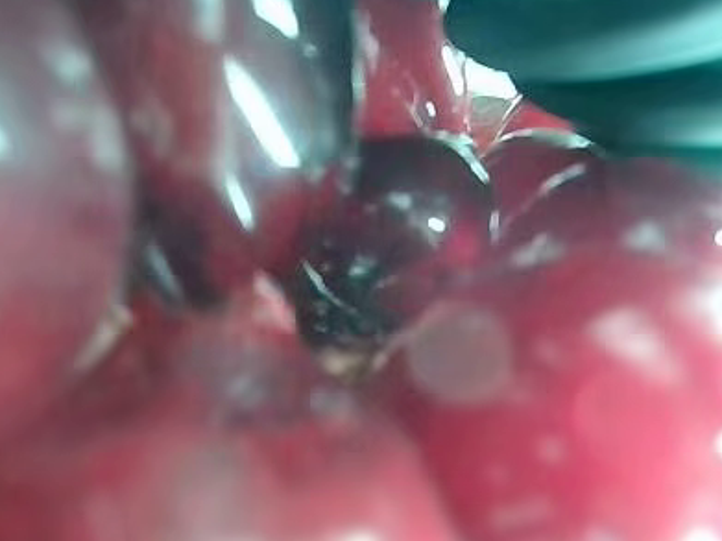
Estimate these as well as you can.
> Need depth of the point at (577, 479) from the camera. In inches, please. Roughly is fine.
Roughly 3 in.
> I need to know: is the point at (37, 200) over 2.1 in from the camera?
yes
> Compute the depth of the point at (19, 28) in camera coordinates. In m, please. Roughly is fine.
I'd say 0.07 m.
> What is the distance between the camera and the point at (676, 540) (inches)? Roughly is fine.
Somewhere near 3 in.
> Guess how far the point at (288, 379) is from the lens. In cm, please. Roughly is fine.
Depth: 8 cm.
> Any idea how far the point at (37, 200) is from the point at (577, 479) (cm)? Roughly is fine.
Around 8 cm, point to point.
